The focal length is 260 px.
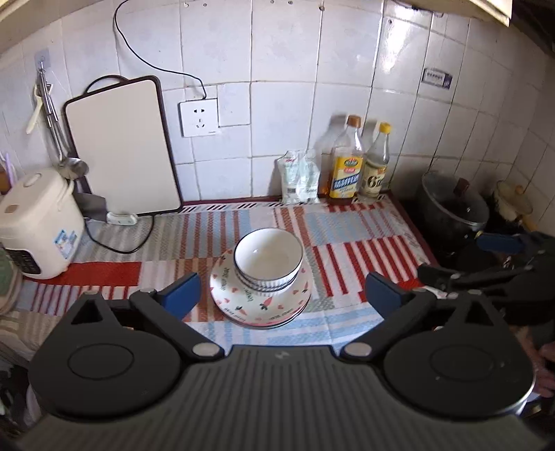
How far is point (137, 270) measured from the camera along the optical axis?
537mm

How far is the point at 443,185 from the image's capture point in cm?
70.5

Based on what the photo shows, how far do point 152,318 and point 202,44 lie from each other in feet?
1.81

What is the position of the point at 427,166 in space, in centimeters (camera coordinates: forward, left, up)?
(78.1, -50.8, 16.9)

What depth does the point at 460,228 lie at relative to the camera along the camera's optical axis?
1.895ft

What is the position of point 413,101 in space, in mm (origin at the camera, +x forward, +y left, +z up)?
(608, -375, 320)

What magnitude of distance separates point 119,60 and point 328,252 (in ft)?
2.18

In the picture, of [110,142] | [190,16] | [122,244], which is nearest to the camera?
[190,16]

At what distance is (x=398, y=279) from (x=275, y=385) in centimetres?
59.1

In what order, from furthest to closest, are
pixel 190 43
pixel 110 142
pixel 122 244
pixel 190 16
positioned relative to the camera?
pixel 122 244
pixel 110 142
pixel 190 43
pixel 190 16

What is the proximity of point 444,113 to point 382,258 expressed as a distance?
0.50m

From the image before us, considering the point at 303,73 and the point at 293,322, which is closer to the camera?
the point at 293,322

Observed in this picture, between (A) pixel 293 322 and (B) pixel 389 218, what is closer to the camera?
(A) pixel 293 322

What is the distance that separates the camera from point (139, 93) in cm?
46.6

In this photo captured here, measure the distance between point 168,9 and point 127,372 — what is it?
0.59 metres

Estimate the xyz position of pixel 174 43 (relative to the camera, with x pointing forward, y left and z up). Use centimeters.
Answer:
(42.3, 22.2, 36.2)

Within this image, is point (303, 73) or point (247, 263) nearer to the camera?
point (247, 263)

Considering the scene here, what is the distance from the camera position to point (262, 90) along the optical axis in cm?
54.3

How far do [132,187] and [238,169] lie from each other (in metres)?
0.29

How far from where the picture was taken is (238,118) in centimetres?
58.1

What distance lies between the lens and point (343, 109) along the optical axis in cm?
60.6

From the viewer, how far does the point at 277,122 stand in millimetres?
608

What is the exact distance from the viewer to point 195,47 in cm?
44.1
